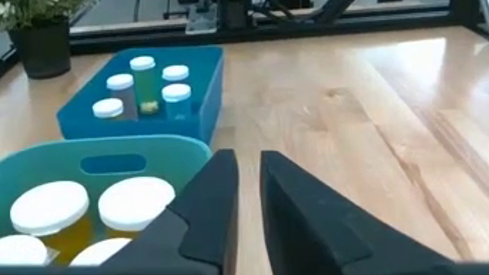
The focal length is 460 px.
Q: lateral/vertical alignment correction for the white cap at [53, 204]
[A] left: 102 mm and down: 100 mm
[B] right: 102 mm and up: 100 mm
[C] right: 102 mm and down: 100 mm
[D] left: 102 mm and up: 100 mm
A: [A]
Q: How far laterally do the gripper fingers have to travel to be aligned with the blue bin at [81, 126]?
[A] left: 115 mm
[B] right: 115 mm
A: [A]
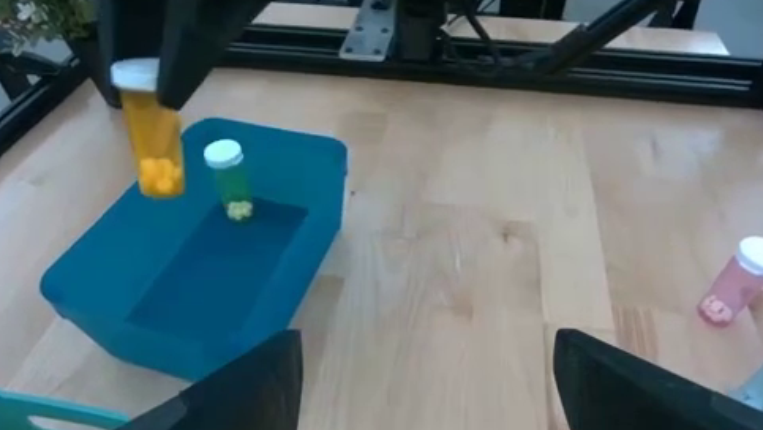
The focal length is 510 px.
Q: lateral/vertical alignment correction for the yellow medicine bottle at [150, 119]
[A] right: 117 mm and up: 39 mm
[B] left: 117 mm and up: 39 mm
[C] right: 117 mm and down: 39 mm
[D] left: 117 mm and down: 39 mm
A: [B]
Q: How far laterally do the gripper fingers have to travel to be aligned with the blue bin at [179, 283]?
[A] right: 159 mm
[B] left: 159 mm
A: [B]
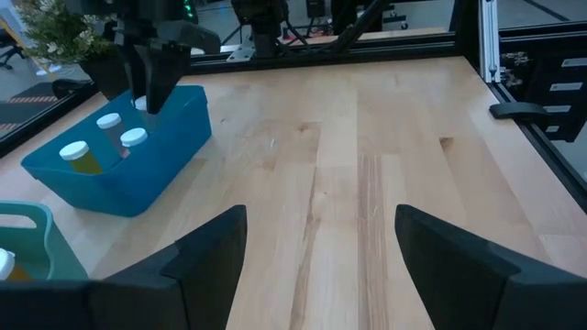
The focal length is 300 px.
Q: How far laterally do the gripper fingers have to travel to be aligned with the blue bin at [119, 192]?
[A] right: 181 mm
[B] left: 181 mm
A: [B]
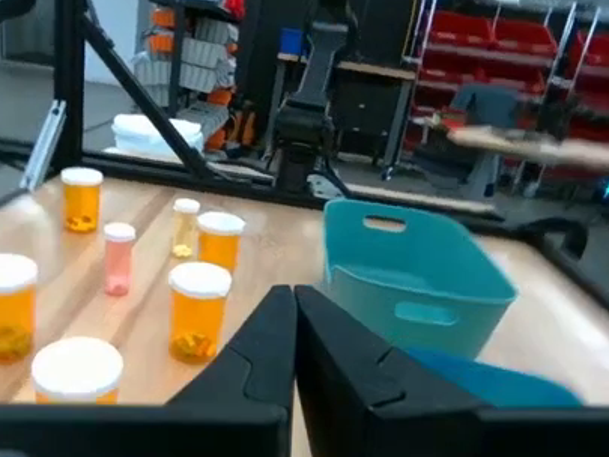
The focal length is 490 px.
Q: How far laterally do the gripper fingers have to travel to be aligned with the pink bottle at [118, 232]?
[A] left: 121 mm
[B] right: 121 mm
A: [A]
